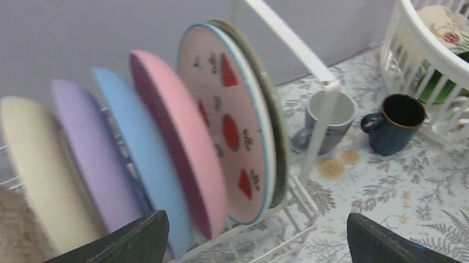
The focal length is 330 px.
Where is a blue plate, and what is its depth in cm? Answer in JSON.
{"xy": [152, 163], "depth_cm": 24.4}
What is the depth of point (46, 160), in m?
0.23
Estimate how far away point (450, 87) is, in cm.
47.4
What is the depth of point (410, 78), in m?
0.49
